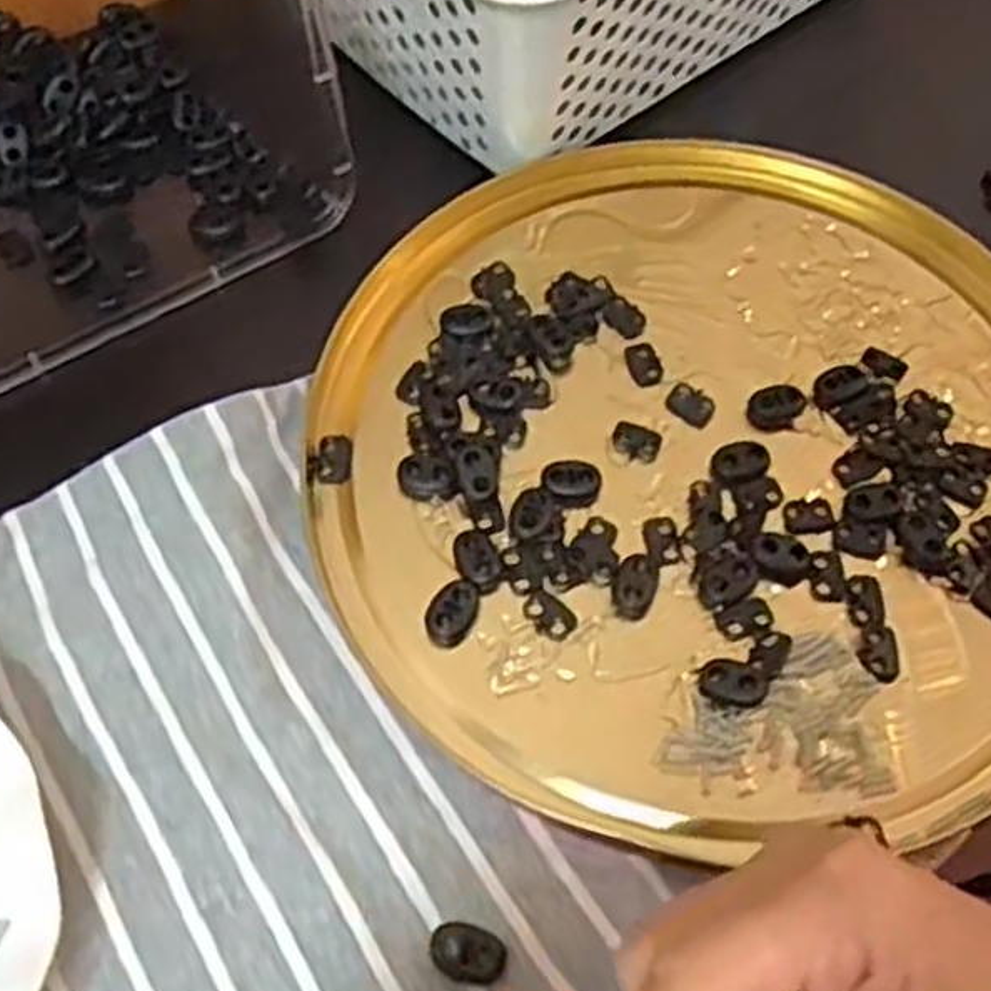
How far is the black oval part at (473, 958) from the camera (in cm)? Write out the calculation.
Edge pixels: (429, 954), (508, 954)
Physical size ≈ 2.3 cm
Apparent size = 508 - 429 = 79 px
Focal length ≈ 1150 px
Depth = focal length · physical size / apparent size = 1150 · 2.3 / 79 = 33.5 cm
